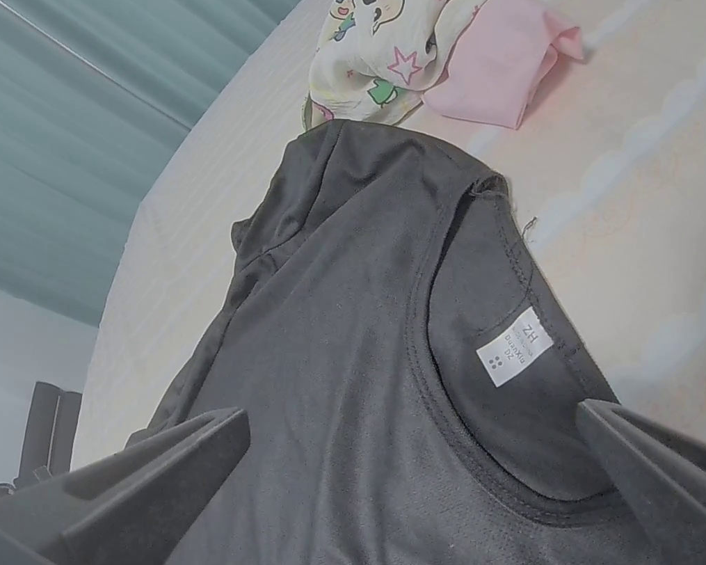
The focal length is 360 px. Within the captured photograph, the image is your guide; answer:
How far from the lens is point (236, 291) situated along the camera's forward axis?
1.077 ft

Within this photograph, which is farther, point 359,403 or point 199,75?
point 199,75

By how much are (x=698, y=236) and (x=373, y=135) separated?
0.206 metres

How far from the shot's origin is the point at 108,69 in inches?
46.21

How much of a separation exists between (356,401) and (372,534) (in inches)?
2.66

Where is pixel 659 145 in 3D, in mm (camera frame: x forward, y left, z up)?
(119, -137, 59)

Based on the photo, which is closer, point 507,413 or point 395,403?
point 507,413

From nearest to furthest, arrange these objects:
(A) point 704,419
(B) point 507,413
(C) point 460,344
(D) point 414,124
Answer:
(A) point 704,419 → (B) point 507,413 → (C) point 460,344 → (D) point 414,124

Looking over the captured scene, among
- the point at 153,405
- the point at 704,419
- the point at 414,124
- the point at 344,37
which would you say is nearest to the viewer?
the point at 704,419

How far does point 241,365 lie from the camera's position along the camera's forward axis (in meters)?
0.290

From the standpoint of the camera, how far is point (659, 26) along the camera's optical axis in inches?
4.93

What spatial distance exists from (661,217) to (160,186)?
134.3 centimetres

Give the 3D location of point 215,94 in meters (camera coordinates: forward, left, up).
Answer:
(1.356, 0.600, 0.766)

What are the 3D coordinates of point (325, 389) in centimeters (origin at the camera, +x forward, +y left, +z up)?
(21.5, 1.7, -6.4)

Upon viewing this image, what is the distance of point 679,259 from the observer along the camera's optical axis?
104 millimetres

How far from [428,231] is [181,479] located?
16.4cm

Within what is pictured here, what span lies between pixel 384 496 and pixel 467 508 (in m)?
0.042

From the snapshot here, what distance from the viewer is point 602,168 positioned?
5.44 inches

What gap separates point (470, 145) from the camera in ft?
0.667

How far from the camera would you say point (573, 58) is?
0.165 m

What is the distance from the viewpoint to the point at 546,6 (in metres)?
0.142

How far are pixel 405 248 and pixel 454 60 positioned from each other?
12.9 cm

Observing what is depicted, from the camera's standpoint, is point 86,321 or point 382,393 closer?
point 382,393
